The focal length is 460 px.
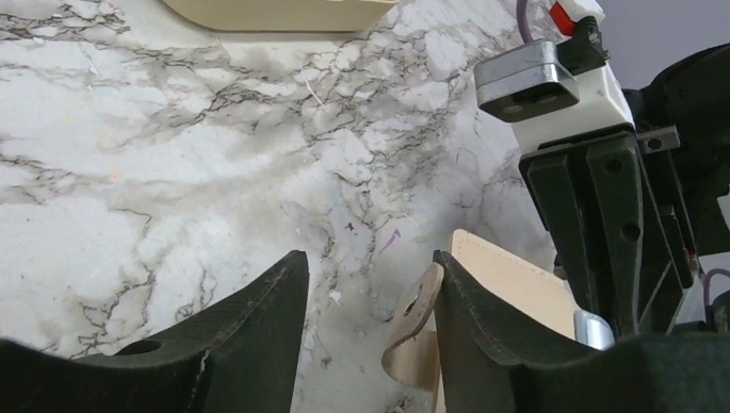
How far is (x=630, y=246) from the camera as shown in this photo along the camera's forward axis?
214 millimetres

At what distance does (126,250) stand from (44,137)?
2.32 inches

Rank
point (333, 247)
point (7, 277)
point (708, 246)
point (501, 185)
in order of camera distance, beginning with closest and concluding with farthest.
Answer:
point (7, 277) < point (333, 247) < point (708, 246) < point (501, 185)

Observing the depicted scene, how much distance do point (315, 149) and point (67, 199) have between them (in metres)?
0.140

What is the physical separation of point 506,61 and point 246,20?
0.503 ft

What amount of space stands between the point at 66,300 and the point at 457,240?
0.157 m

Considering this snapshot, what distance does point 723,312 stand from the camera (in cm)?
43.1

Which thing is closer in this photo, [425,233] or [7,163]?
[7,163]

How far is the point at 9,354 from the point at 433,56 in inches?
16.81

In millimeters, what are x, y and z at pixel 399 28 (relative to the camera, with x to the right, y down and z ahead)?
(31, -158, 405)

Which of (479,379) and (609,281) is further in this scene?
(609,281)

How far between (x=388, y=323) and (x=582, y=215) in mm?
132

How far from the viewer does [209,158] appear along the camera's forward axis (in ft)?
0.820

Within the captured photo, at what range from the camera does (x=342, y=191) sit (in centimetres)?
30.1

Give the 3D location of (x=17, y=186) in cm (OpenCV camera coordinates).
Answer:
(-14.0, -0.8, 19.3)

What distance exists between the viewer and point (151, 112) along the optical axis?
0.781 ft

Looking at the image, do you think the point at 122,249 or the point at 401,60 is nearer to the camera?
the point at 122,249

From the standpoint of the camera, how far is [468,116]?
42.9 cm

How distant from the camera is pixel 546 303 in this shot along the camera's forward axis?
0.590 feet

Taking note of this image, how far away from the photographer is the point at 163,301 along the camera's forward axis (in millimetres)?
212

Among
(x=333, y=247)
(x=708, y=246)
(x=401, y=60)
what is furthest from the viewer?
(x=401, y=60)

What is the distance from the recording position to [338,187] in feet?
0.981

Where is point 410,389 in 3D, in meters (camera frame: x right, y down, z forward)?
(0.029, 0.112, 0.282)
